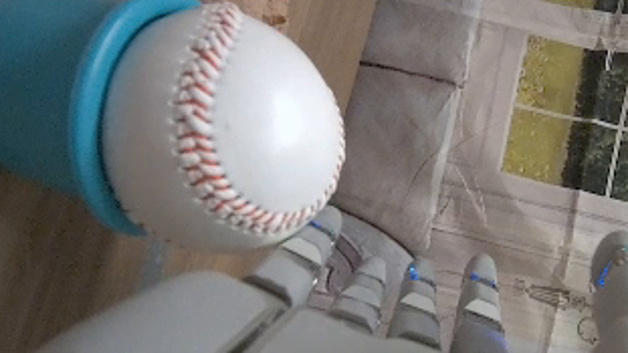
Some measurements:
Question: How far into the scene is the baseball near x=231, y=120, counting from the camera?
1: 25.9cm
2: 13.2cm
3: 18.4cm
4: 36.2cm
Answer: 2: 13.2cm

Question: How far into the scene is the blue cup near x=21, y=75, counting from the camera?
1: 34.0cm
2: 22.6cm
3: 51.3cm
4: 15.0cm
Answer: 4: 15.0cm

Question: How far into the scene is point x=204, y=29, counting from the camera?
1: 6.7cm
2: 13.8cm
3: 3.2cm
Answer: 2: 13.8cm

